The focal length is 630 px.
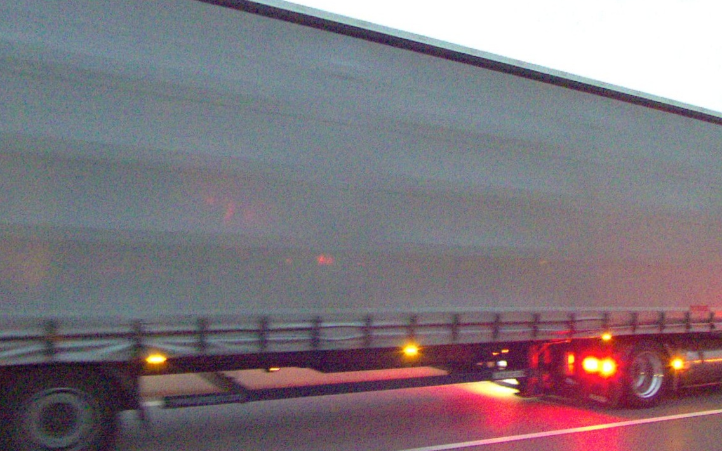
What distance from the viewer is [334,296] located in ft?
19.9

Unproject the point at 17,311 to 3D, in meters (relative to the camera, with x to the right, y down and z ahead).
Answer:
(-2.55, 0.63, 4.94)

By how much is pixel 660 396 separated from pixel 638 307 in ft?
6.29

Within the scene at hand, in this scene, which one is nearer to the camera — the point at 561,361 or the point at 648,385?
the point at 561,361

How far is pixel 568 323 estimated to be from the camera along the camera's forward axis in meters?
7.06

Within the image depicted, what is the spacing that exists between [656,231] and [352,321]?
4.54 m

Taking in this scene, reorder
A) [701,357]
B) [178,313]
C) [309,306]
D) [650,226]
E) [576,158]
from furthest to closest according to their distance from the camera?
1. [701,357]
2. [650,226]
3. [576,158]
4. [309,306]
5. [178,313]

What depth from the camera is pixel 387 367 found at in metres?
6.25

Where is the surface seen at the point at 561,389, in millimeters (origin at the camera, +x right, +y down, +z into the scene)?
(2504, 1961, 7472)

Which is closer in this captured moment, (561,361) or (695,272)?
(561,361)

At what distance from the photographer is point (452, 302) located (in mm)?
6542

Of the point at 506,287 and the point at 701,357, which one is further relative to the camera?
the point at 701,357

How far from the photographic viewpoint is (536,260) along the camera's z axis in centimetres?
704

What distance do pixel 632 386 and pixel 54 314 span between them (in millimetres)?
6807

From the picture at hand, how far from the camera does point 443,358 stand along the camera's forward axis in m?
7.10

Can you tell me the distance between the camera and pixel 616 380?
775 cm

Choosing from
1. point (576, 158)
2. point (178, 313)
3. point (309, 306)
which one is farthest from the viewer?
point (576, 158)

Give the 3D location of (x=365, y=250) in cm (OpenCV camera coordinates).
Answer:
(6, 24, 619)

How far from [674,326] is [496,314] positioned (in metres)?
3.01

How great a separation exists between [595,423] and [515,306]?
171 centimetres

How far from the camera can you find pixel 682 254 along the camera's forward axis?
807cm

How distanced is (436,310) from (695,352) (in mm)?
4558

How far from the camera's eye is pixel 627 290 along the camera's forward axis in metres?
7.59
